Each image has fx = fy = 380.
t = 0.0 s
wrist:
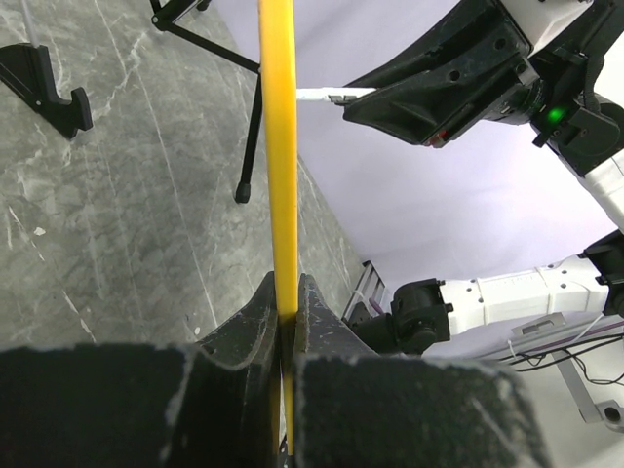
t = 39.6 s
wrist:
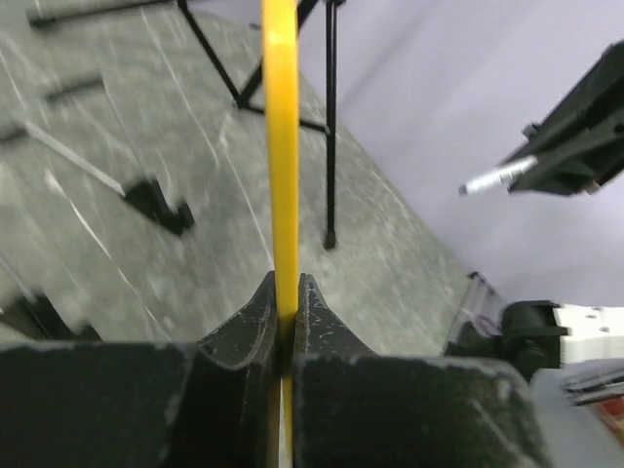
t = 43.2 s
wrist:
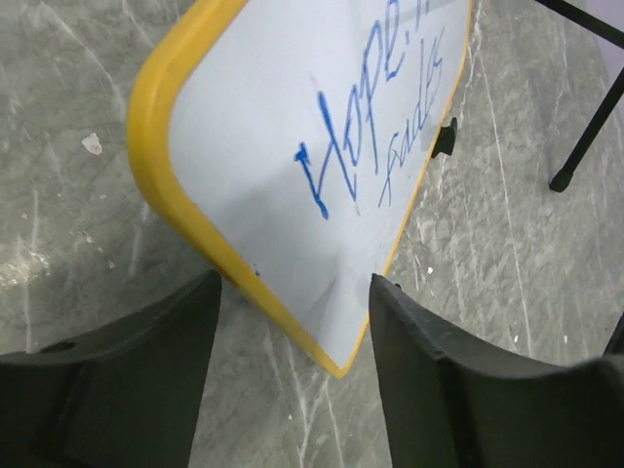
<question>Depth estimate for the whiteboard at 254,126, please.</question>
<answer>9.1 centimeters</answer>
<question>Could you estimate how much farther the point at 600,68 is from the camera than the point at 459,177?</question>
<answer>25.3 centimeters</answer>
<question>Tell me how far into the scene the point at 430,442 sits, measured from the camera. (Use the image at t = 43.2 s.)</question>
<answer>7.5 centimeters</answer>
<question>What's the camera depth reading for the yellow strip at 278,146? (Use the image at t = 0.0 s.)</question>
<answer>7.1 centimeters</answer>
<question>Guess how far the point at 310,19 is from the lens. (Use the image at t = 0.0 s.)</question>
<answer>75.5 centimeters</answer>
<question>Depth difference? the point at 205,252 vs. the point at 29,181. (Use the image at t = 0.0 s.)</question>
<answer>12.9 centimeters</answer>
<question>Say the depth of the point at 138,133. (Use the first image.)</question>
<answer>38.4 centimeters</answer>
